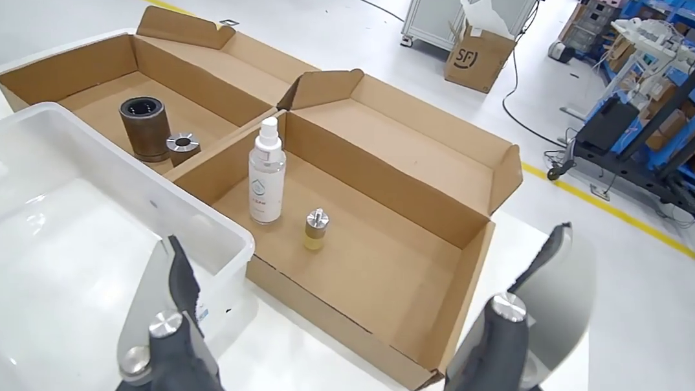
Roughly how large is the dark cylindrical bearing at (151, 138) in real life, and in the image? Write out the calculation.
True size ≈ 8.4 cm
Edge pixels: (137, 97), (159, 161)
Size in pixels = √((159 − 137)² + (161 − 97)²) = 68 px
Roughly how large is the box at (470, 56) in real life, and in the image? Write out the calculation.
True size ≈ 37.8 cm
Edge pixels: (451, 49), (501, 68)
Size in pixels = √((501 − 451)² + (68 − 49)²) = 53 px
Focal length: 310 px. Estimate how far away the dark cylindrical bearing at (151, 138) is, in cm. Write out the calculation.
Distance from the camera = focal length × true size ÷ size in pixels = 310 × 8.4 ÷ 68 = 38.3 cm
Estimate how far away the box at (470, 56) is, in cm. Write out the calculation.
Distance from the camera = focal length × true size ÷ size in pixels = 310 × 37.8 ÷ 53 = 221.1 cm
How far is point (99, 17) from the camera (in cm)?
188.7
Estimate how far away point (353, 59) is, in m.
2.15
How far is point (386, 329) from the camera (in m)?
0.33
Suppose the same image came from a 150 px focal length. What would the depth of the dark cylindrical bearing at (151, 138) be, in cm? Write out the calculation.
Distance from the camera = focal length × true size ÷ size in pixels = 150 × 8.4 ÷ 68 = 18.5 cm
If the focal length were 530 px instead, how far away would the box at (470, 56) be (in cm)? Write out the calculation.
Distance from the camera = focal length × true size ÷ size in pixels = 530 × 37.8 ÷ 53 = 378.0 cm
